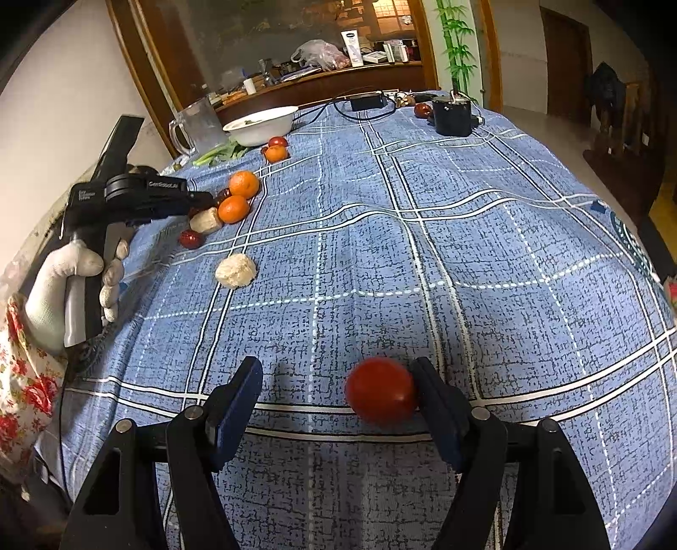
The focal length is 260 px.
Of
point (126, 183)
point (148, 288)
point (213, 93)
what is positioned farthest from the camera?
point (213, 93)

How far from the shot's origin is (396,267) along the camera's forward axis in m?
0.163

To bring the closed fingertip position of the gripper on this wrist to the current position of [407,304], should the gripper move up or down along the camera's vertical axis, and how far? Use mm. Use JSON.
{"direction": "up", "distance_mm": 29}

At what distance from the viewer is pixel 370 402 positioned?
96 mm

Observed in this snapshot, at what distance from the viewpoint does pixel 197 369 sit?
0.151 meters

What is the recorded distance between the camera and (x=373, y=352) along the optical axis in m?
0.131

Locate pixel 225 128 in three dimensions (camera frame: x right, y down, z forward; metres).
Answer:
(-0.213, -0.321, 0.404)

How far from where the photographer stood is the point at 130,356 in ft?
0.573

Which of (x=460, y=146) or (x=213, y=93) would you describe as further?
(x=213, y=93)

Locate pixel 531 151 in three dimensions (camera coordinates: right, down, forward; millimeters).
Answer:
(237, -169, 210)

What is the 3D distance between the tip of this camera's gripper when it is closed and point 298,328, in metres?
0.036

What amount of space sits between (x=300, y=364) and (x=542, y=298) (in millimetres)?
149

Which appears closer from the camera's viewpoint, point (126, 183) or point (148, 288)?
point (126, 183)

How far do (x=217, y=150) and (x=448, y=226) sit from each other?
1.692 feet

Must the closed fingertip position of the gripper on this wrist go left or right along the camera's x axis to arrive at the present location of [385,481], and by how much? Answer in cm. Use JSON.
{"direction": "right", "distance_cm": 2.1}

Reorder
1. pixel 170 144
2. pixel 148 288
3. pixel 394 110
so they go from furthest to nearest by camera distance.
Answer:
pixel 170 144
pixel 394 110
pixel 148 288

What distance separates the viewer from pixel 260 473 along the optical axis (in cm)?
10.1

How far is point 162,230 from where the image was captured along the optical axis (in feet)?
1.027

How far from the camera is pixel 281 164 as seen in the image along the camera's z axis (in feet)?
1.073

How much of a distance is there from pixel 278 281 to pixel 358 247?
6.2cm

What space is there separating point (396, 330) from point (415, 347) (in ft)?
0.049

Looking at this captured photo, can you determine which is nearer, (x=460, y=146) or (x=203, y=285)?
(x=203, y=285)

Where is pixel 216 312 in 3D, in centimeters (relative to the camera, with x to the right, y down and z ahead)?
(-8.8, 1.6, 18.0)

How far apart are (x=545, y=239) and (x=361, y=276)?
13.4cm

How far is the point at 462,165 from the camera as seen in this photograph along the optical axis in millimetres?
231

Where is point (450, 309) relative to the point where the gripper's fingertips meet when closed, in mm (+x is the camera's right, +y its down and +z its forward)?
(64, -27, 5)

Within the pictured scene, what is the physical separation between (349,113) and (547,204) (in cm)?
43.7
